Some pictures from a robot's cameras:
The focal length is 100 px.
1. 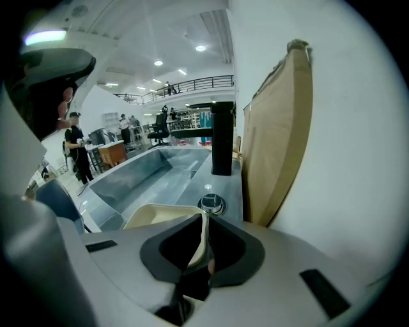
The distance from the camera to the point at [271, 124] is 0.109 m.
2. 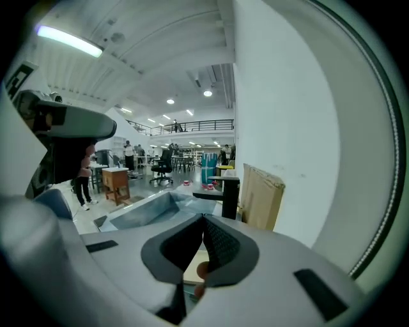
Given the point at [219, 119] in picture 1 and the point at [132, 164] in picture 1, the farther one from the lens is the point at [132, 164] in picture 1.
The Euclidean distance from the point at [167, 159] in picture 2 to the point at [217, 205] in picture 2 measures 2.513 m.
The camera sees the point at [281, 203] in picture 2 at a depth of 0.133 m.
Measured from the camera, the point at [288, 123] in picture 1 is 0.069 m away.
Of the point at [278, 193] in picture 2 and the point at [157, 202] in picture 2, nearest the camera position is the point at [278, 193] in picture 2.
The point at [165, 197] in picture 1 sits 0.368 m from the camera.
